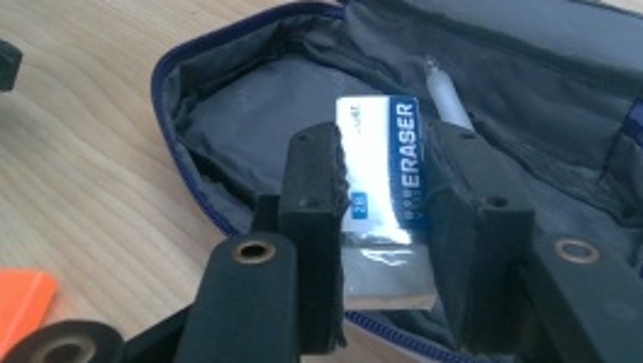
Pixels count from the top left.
how far away is point 181,291 from the camera in this shot
Roughly 8.6 inches.
Is the eraser at 383,174 farther from the camera than the open pencil case at 239,118, or is it the other way around?
The open pencil case.
Point 386,108 — depth?
Roughly 4.5 inches.
Which sits in front relative to the camera, point 6,147 or point 381,288?
Point 381,288.
